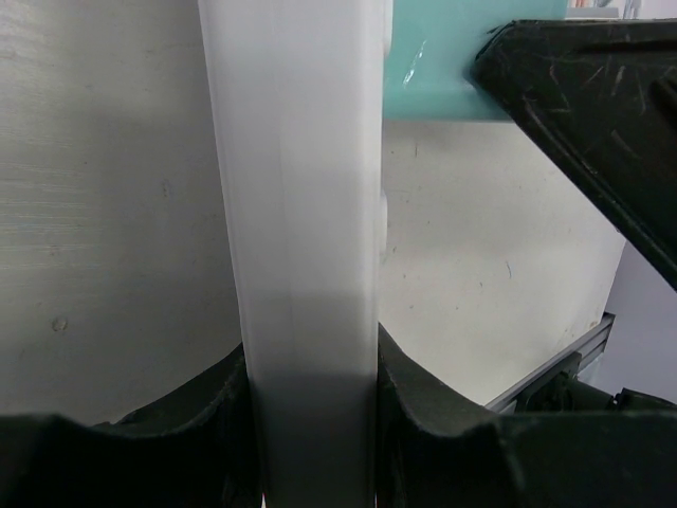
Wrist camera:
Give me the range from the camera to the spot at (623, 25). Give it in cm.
8.2 cm
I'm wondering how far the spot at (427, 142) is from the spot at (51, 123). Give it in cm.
15.9 cm
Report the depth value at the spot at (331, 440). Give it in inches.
3.7 in
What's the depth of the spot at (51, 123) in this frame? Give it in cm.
9.9 cm
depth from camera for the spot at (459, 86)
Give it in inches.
3.8 in
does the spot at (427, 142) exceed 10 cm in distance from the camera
yes
